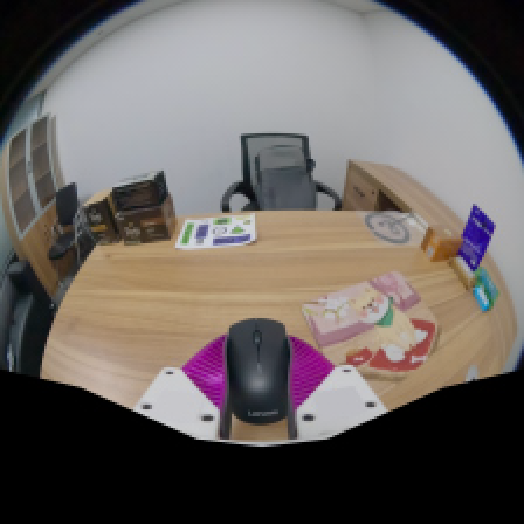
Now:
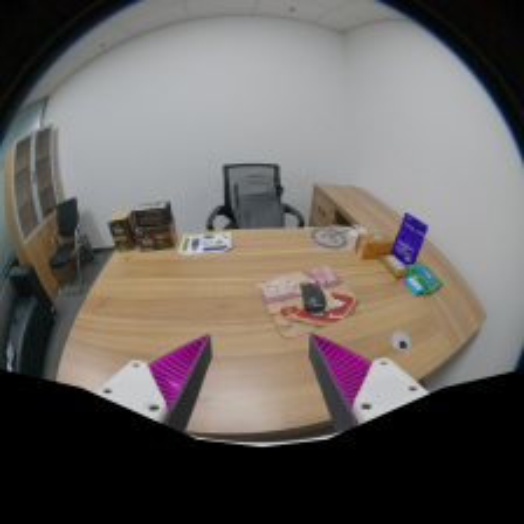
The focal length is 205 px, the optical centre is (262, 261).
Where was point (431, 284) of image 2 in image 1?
[494, 295]
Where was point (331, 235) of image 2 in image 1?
[389, 223]
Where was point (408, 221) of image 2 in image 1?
[476, 215]
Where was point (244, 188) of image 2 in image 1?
[267, 161]
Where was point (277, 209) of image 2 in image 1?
[308, 187]
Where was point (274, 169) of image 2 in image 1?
[303, 140]
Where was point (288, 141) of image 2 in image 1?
[316, 112]
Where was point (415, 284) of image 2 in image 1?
[482, 296]
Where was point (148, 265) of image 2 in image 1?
[132, 267]
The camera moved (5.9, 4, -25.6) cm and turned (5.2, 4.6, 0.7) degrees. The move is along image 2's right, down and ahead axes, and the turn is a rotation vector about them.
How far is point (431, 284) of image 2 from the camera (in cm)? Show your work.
In image 1: (494, 295)
Lens distortion: too large to triangulate
Depth ≈ 56.1 cm
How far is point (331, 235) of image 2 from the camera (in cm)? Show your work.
In image 1: (389, 223)
Lens distortion: too large to triangulate
Depth ≈ 85.0 cm
